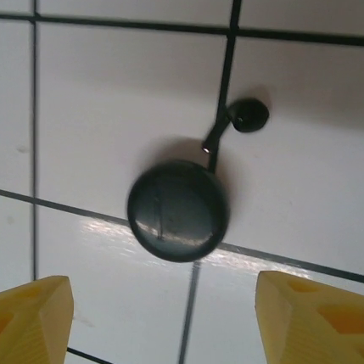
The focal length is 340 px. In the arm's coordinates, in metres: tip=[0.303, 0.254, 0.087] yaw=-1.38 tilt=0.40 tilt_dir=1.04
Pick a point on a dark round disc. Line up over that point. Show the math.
Dark round disc: at (178, 209)
Going straight down, the gripper lands at: (202, 218)
Offset right in the picture ≈ -0.011 m
Offset up in the picture ≈ 0.003 m
Picture right, in the arm's axes = (cos(yaw), sin(yaw)) = (cos(-1.38), sin(-1.38)) = (0.190, -0.982)
Picture up, in the arm's axes = (-sin(yaw), cos(yaw)) = (0.982, 0.190)
Move = offset right * picture right + offset up * picture up = -0.011 * (0.190, -0.982) + 0.003 * (0.982, 0.190) = (0.001, 0.011) m
Target = tip + move = (0.303, 0.254) + (0.001, 0.011) = (0.304, 0.265) m
Length of the move = sqrt(0.001^2 + 0.011^2) = 0.011 m
Lined up to begin with (within 0.02 m)? 0.011 < 0.02, so yes
